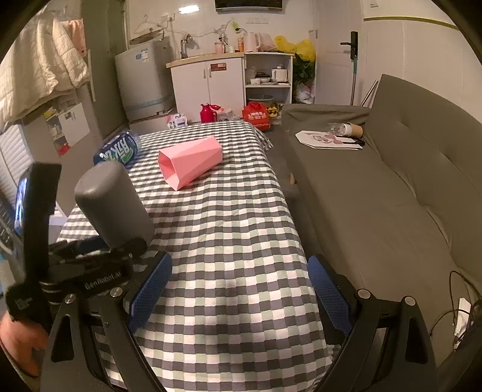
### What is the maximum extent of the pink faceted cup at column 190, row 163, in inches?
4 in

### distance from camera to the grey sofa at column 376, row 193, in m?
0.55 m

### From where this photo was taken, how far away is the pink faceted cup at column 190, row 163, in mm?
264 mm

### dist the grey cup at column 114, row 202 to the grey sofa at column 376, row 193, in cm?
74 cm

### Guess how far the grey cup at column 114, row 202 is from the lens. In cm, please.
15 cm

